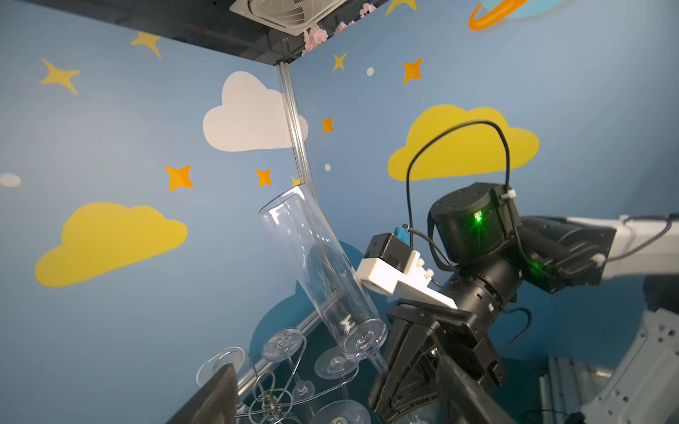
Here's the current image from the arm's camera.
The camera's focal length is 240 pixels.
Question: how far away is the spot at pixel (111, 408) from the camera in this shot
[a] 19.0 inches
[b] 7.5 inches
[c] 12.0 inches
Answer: [a] 19.0 inches

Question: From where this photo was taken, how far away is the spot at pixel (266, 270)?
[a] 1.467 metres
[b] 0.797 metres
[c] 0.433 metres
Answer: [b] 0.797 metres

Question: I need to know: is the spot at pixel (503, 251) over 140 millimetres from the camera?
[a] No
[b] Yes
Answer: [b] Yes

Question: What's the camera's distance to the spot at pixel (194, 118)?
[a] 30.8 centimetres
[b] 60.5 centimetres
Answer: [b] 60.5 centimetres

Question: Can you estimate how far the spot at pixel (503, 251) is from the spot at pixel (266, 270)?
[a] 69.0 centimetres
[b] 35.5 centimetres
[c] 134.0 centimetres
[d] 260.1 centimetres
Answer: [a] 69.0 centimetres

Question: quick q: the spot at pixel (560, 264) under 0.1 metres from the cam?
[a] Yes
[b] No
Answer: [b] No

